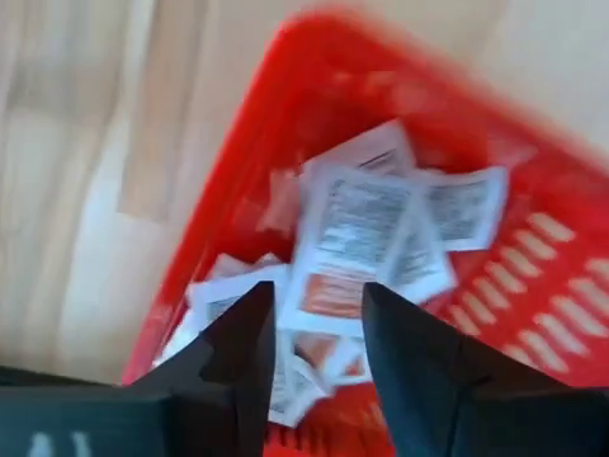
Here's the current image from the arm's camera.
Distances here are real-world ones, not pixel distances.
[INFO] point-to-point distance pixel <582, 100>–pixel <221, 126>: 10.7 centimeters
[INFO] point-to-point distance pixel <327, 437>–pixel <302, 83>: 13.7 centimeters
[INFO] point-to-point distance pixel <5, 258>–pixel <379, 428>: 15.7 centimeters
[INFO] camera depth of pixel <221, 126>: 11.8 centimeters
